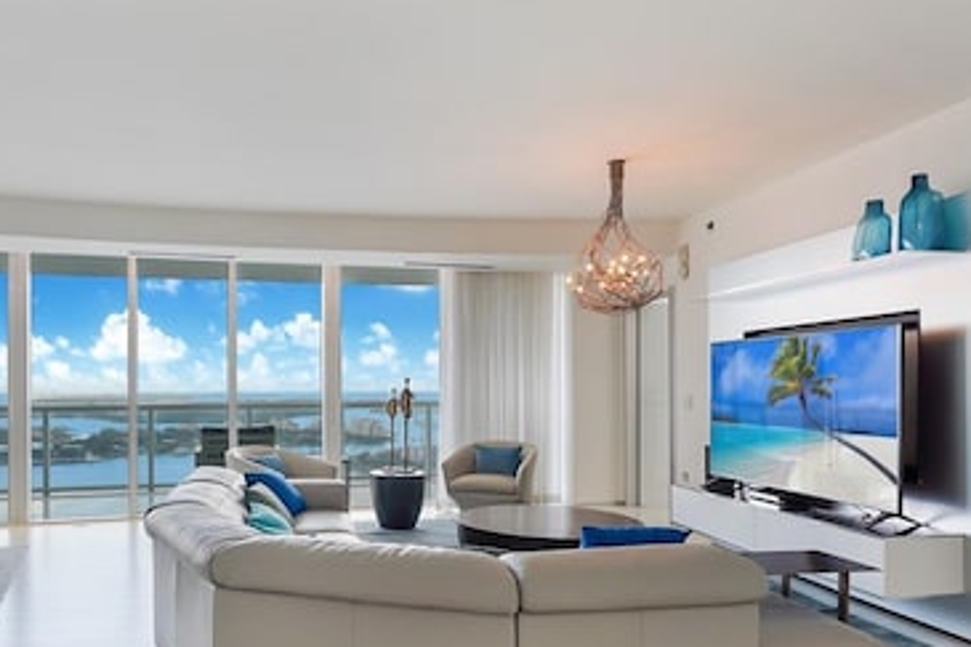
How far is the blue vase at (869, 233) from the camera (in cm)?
423.4
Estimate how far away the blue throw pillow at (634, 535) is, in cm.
294.5
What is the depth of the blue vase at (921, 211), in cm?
396.5
